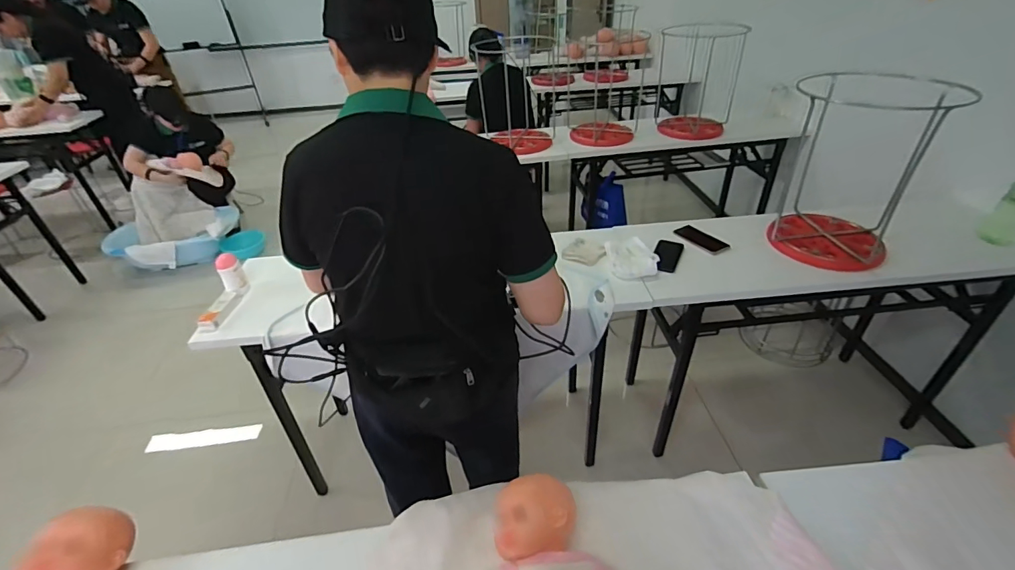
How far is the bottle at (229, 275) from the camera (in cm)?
130.9
